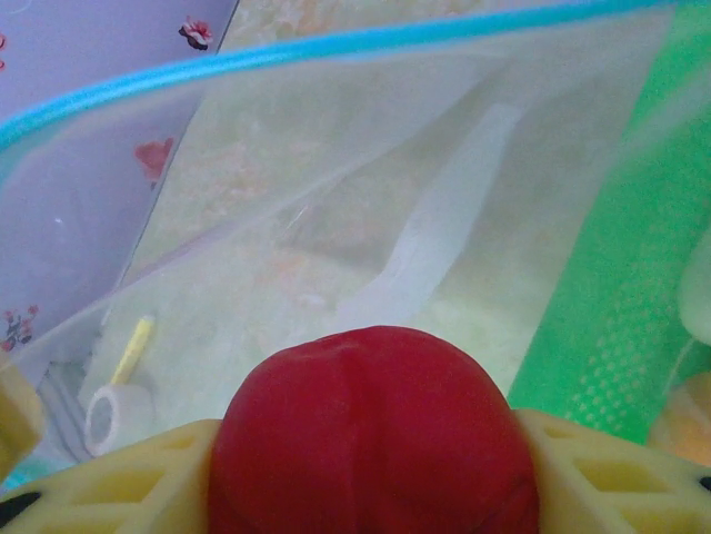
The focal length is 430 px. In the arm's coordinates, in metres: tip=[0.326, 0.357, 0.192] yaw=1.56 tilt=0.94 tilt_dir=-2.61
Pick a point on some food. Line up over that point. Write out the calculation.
Food: pixel (376, 428)
Going straight down, the gripper lands at: (366, 437)
Offset right in the picture ≈ 0.016 m
Offset up in the picture ≈ 0.002 m
Picture right, in the arm's axes = (cos(yaw), sin(yaw)) = (cos(1.56), sin(1.56)) = (0.011, 1.000)
Picture up, in the arm's axes = (-sin(yaw), cos(yaw)) = (-1.000, 0.011)
Move = offset right * picture right + offset up * picture up = 0.016 * (0.011, 1.000) + 0.002 * (-1.000, 0.011) = (-0.002, 0.016) m
Goal = tip + move = (0.326, 0.357) + (-0.002, 0.016) = (0.324, 0.373) m
Length of the move = sqrt((-0.002)^2 + 0.016^2) = 0.016 m
Lined up before moving (within 0.02 m)? 0.016 < 0.02, so yes
